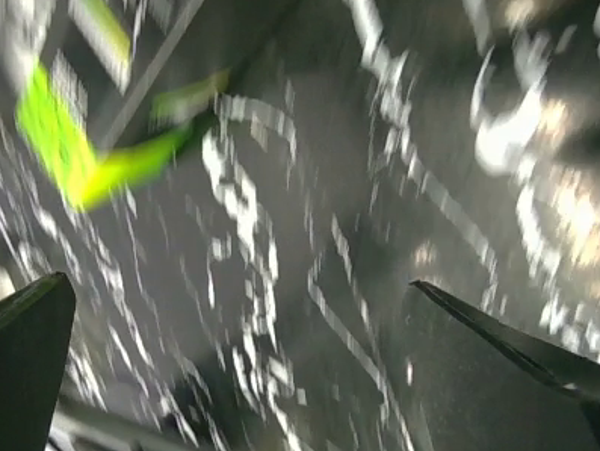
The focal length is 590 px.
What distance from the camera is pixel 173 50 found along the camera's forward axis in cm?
17.2

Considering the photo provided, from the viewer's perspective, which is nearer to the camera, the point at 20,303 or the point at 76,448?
the point at 20,303

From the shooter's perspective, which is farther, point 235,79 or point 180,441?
point 180,441

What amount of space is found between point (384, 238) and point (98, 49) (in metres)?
0.12

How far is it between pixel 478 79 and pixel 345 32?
0.154 ft

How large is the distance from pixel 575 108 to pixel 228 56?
0.363 ft

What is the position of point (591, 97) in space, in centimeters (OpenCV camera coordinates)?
(7.5, -3.3, 16.0)

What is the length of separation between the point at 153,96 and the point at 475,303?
131 millimetres

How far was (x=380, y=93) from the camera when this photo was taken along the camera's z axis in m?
0.20

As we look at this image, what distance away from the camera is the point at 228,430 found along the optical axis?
1.226 feet

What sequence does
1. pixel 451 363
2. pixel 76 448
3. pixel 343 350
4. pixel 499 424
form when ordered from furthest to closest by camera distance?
1. pixel 76 448
2. pixel 343 350
3. pixel 451 363
4. pixel 499 424

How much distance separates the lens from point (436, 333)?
0.13 metres

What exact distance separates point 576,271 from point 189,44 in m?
0.13

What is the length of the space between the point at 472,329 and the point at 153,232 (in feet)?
0.81

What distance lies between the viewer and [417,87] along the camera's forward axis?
0.620ft

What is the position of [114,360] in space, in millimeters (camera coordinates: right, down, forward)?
(-145, 105, 449)

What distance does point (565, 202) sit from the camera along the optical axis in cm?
17.6

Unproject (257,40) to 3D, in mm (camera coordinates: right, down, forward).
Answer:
(-15, -67, 212)

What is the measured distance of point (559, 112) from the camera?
16.6 cm

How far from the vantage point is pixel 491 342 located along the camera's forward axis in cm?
10.4

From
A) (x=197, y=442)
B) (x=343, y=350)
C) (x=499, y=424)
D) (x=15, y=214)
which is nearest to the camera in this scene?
(x=499, y=424)

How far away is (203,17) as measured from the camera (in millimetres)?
165
